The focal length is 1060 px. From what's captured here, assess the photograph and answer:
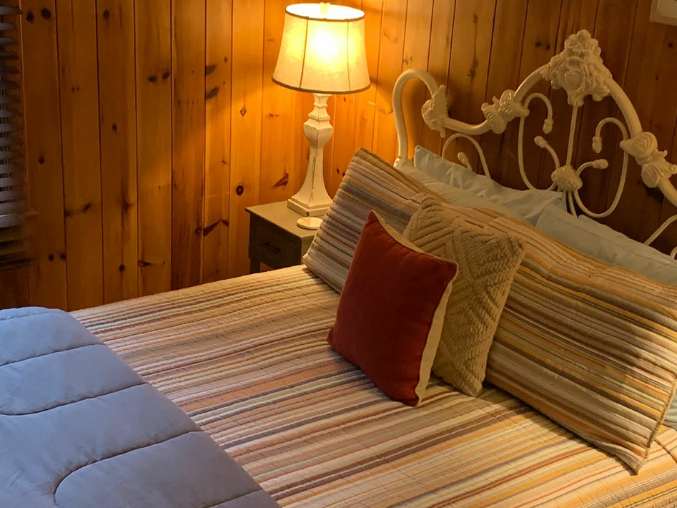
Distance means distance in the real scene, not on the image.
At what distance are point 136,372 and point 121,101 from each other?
1.32m

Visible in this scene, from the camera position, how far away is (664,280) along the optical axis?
2.63 meters

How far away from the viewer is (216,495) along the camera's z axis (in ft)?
6.90

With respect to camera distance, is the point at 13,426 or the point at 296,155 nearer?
the point at 13,426

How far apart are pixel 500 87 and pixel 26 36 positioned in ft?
4.95

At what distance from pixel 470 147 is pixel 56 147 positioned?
138 centimetres

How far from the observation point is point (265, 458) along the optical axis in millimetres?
2320

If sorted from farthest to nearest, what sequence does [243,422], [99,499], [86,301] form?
[86,301] → [243,422] → [99,499]

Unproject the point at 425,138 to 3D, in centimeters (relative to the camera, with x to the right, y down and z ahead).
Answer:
(30, -40, 362)

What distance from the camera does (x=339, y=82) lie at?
360 cm

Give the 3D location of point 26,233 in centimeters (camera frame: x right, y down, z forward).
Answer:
(-104, -7, 359)

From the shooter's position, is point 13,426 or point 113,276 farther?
point 113,276

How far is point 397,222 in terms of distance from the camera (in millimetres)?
3033

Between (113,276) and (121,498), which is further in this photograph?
(113,276)

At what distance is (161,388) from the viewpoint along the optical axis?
2609mm

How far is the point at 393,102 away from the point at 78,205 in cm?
114

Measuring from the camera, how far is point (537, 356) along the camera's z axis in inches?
102

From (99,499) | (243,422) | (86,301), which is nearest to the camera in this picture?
(99,499)

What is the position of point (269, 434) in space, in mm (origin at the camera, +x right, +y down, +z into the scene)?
(-155, 410, 2418)

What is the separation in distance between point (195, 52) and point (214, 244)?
2.45 feet

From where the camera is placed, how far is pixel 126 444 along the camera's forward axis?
2254 mm

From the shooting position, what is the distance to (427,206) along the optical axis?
2.95 metres

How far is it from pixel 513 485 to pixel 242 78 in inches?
85.5
